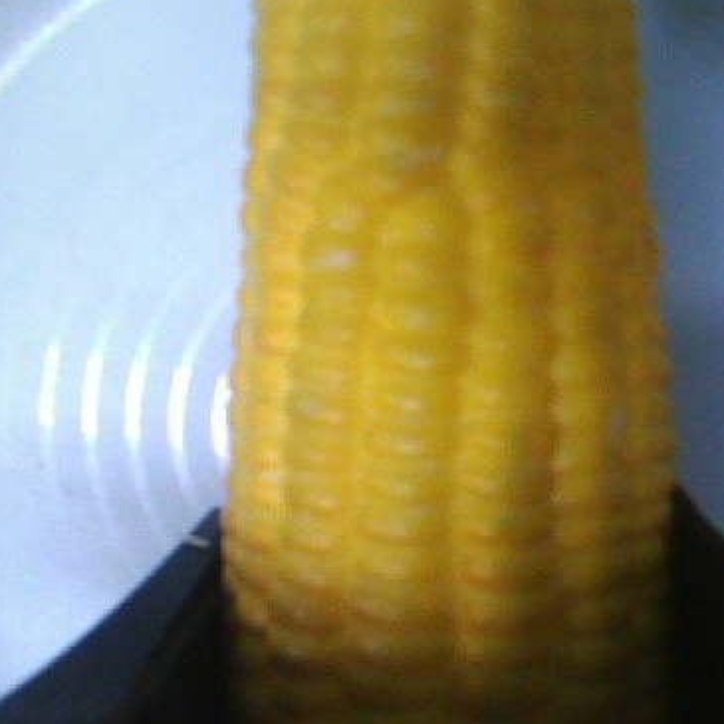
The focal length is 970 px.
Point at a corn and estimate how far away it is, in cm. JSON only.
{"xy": [451, 473], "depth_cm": 9.2}
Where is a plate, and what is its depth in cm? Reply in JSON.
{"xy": [24, 90], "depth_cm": 14.8}
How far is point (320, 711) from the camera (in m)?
0.09
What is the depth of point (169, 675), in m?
0.08
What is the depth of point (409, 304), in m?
0.09
